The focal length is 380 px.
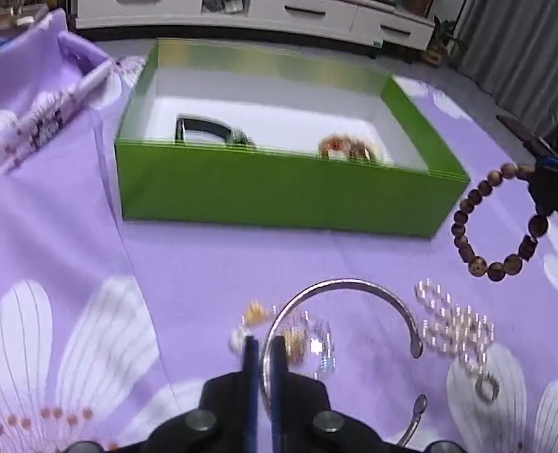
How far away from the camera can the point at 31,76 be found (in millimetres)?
307

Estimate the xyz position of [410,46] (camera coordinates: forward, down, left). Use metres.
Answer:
(2.084, -1.140, -0.831)

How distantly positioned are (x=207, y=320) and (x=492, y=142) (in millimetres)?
564

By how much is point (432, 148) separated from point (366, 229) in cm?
11.2

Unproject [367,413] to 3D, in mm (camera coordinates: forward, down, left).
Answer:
(206, 113, -55)

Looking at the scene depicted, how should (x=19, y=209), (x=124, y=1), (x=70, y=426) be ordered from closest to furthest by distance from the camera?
(x=70, y=426)
(x=19, y=209)
(x=124, y=1)

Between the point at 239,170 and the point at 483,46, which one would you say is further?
the point at 483,46

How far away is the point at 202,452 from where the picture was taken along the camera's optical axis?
0.069 m

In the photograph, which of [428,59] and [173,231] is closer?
[173,231]

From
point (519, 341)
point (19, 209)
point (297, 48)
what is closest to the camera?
point (19, 209)

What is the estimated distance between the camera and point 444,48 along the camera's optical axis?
2.338m

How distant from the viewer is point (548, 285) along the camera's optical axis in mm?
337

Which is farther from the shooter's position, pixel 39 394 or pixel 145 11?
pixel 145 11

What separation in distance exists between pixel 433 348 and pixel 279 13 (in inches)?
74.16

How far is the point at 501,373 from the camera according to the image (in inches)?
9.71

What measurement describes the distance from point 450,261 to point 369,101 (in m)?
0.225

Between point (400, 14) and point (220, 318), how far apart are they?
2.240 meters

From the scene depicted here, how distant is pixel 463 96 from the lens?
2118 mm

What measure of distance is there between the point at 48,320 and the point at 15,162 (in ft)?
0.525

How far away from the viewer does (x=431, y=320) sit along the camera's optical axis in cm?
26.9

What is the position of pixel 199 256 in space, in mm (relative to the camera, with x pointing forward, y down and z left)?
(261, 21, 56)

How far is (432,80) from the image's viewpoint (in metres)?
2.138

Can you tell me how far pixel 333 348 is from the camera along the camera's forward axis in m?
0.233
